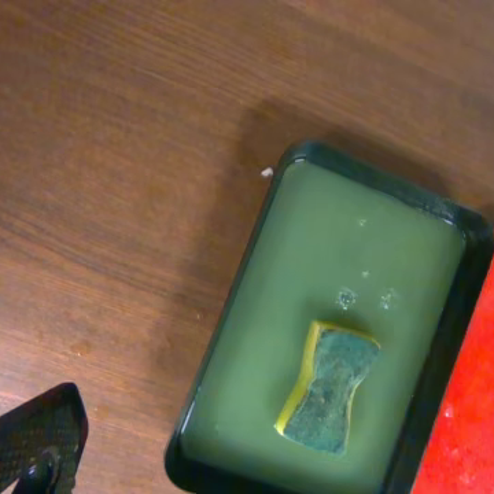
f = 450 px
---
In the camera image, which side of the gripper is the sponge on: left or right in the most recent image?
Right.

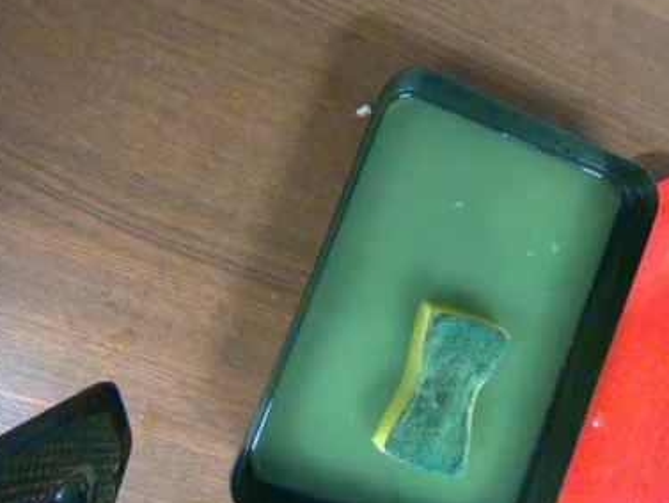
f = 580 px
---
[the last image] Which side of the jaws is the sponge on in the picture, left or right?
Right.

